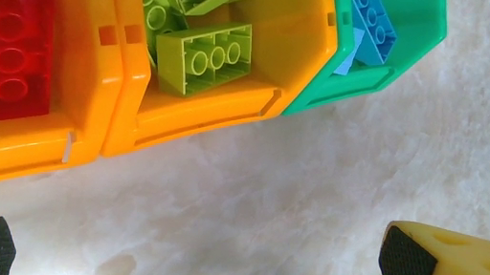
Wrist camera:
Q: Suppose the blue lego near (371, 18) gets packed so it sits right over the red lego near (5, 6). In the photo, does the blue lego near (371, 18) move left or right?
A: Left
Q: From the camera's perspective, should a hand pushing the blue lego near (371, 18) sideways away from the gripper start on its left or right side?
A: Left
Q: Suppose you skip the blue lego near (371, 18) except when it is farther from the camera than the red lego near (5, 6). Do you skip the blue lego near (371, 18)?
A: No
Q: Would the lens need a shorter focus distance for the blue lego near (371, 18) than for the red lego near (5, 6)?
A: No
